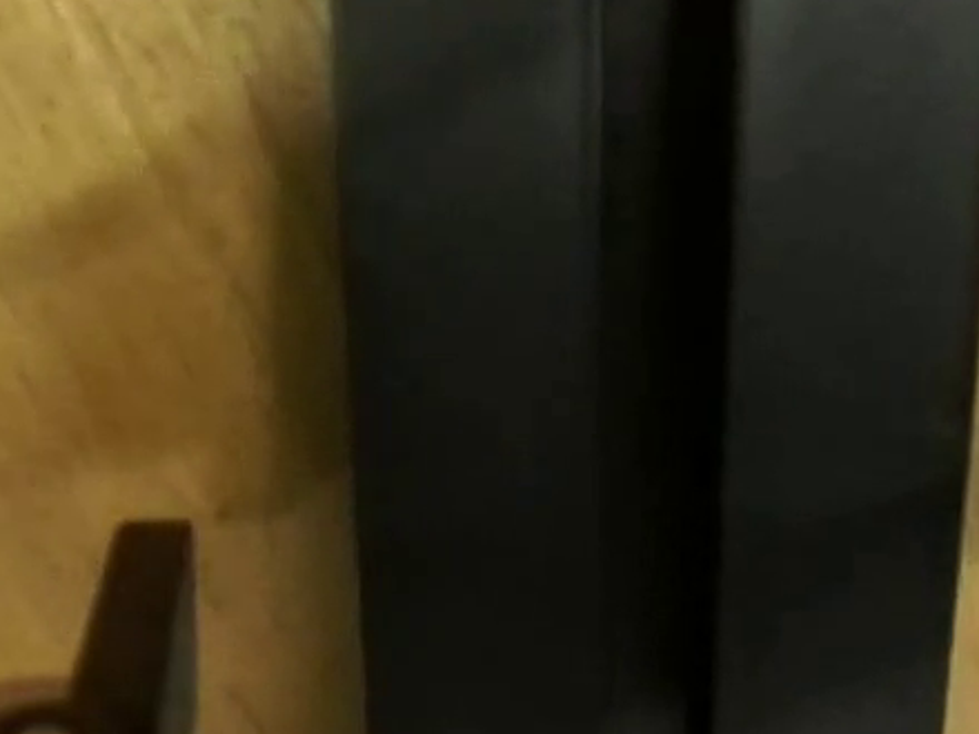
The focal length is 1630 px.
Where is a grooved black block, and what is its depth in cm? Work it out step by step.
Pixel: (670, 47)
Opposite edges: (352, 413), (970, 385)
Apparent size = √((970 - 352)² + (413 - 385)²) = 619 px
True size ≈ 6.1 cm
Distance = focal length · true size / apparent size = 1630 · 6.1 / 619 = 16.1 cm
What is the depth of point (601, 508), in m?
0.167
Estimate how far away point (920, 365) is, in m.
0.159
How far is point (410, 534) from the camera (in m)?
0.168
